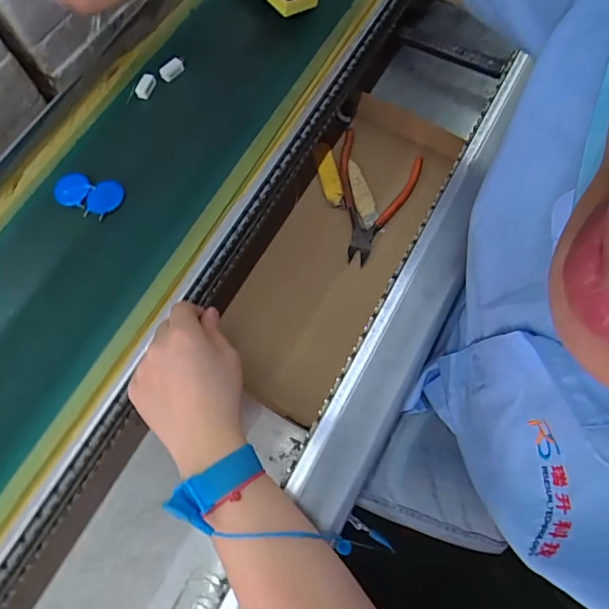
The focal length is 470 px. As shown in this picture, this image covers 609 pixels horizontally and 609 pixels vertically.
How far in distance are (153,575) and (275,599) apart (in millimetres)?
211

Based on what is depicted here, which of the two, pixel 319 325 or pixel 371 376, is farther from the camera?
pixel 319 325

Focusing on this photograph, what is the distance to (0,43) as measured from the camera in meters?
0.467

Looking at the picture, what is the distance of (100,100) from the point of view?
0.454m

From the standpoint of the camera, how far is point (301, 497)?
32.8 cm

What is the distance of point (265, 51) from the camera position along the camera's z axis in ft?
1.654

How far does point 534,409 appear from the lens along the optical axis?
286mm

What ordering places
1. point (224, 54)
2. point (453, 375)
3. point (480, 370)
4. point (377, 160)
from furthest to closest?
point (377, 160)
point (224, 54)
point (453, 375)
point (480, 370)

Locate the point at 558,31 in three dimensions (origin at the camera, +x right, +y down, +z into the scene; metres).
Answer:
(0.131, -0.140, 0.242)

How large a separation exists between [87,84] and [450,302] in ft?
1.303

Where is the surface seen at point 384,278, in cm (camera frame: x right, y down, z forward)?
(8.6, -2.8, 50.9)

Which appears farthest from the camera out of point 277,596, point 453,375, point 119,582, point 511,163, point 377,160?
point 377,160

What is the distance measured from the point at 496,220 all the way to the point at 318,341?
0.745 ft

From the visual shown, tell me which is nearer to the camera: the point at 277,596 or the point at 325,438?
the point at 277,596

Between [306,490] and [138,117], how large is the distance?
1.256 feet

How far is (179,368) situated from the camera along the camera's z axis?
1.031ft

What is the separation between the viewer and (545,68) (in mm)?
256

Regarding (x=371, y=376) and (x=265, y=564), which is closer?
(x=265, y=564)

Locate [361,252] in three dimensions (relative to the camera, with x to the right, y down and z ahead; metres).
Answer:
(0.062, -0.056, 0.513)

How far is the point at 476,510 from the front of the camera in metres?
0.464

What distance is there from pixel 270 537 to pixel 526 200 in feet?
0.845

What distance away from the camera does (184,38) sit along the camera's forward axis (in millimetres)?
460

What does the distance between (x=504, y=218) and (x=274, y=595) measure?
0.877 feet
